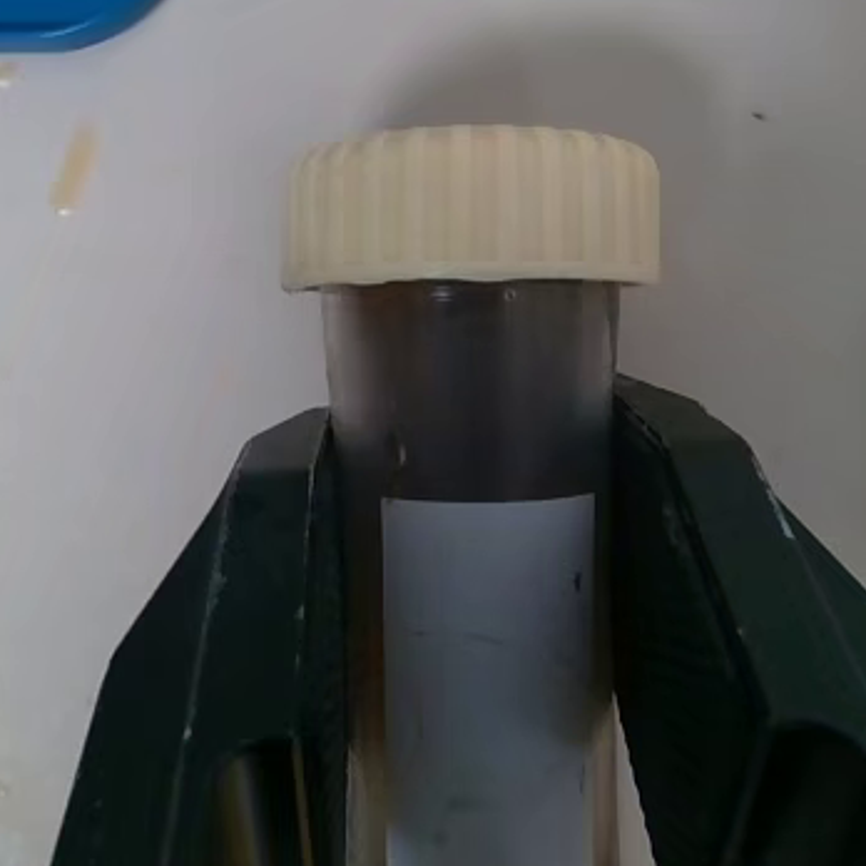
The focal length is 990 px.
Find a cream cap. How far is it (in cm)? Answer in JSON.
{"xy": [471, 220], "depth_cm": 7.6}
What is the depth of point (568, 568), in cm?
8.0
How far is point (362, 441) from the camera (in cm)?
8.3
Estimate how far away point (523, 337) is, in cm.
7.8
